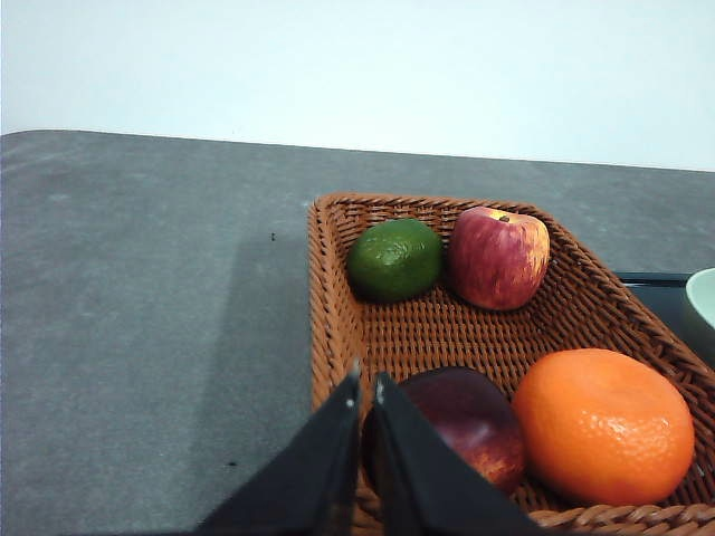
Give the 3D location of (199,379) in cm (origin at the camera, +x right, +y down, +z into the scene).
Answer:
(-10.3, 6.7, 30.5)

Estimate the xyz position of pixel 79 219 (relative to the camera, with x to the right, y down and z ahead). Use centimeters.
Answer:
(-26.5, -4.3, 46.3)

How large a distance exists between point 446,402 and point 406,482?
134mm

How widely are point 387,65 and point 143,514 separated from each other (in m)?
0.590

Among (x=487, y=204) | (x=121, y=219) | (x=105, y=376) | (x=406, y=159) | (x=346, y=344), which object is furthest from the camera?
(x=406, y=159)

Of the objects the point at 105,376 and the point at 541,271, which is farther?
the point at 541,271

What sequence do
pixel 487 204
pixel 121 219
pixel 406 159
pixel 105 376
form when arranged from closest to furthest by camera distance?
pixel 105 376
pixel 487 204
pixel 121 219
pixel 406 159

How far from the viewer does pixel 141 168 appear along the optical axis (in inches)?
23.19

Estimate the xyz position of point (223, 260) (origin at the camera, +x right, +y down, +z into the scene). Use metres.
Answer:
(-0.124, -0.005, 0.426)

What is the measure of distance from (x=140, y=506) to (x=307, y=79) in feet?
1.843

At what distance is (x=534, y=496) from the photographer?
0.240 m

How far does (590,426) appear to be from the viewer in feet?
0.699

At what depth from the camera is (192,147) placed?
669mm

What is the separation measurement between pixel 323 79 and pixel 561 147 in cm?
36.0

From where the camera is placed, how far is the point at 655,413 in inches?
8.47

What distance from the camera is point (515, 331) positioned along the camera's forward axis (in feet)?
1.180

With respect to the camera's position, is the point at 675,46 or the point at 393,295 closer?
the point at 393,295

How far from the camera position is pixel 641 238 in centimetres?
55.3

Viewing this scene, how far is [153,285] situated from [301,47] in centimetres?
39.9

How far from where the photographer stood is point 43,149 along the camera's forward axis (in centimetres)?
61.0

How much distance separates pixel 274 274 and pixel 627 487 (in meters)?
0.290

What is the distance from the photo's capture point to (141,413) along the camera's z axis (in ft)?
0.911
